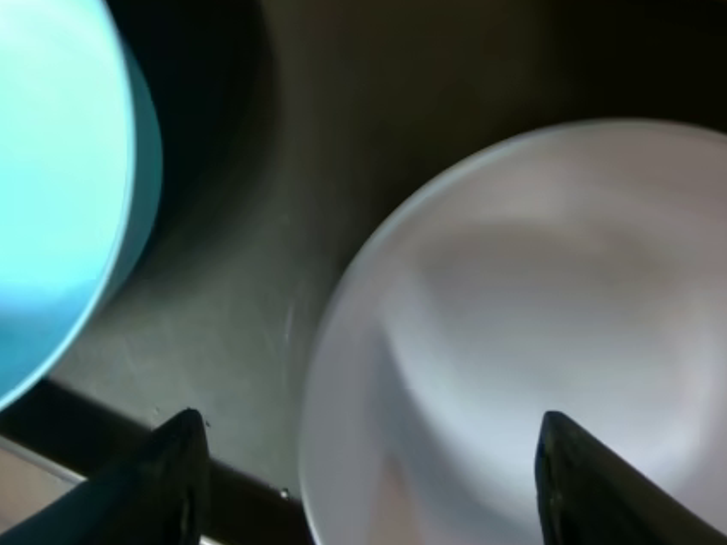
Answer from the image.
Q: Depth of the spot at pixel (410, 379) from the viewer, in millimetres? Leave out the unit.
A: 151
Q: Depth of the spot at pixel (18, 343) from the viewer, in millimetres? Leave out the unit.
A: 136
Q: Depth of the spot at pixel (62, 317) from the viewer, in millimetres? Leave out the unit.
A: 140
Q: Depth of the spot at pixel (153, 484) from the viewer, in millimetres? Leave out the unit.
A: 80
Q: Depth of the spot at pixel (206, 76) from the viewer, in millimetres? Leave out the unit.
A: 144
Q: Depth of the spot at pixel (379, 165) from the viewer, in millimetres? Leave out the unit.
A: 147
